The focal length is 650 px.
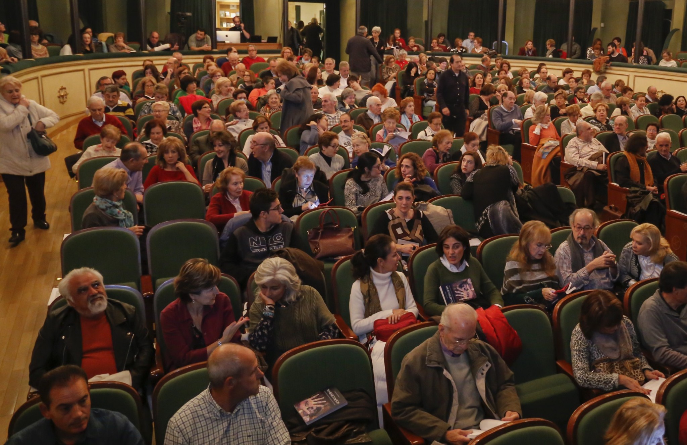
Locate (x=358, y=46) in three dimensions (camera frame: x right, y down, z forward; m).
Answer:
(0.24, -2.88, 10.58)

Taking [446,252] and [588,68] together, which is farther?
[588,68]

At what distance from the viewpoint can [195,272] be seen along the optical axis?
3006 millimetres

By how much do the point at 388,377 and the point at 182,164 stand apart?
9.39 feet

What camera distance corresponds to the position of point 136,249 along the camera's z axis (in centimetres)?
388

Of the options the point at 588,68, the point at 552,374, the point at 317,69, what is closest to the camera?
the point at 552,374

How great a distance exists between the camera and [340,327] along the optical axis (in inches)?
134

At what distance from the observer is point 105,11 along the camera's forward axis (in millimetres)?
15969

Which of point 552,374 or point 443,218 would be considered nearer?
point 552,374

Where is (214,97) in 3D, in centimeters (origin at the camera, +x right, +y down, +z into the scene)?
(-174, -169, 872)

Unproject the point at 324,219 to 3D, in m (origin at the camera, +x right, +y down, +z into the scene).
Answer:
(-0.13, -0.02, 4.36)

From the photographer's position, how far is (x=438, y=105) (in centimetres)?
859

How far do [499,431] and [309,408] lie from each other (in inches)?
32.1

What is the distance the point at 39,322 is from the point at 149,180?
1301 millimetres

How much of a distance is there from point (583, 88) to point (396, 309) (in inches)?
313

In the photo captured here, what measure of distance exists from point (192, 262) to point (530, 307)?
1.69m

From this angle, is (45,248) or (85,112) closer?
(45,248)

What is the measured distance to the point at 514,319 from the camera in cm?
320

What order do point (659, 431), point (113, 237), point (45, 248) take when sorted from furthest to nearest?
point (45, 248) → point (113, 237) → point (659, 431)

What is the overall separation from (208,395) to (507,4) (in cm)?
1881

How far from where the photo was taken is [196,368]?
8.79 ft

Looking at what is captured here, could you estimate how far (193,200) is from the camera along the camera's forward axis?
4727 millimetres

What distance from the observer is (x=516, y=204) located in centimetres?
508
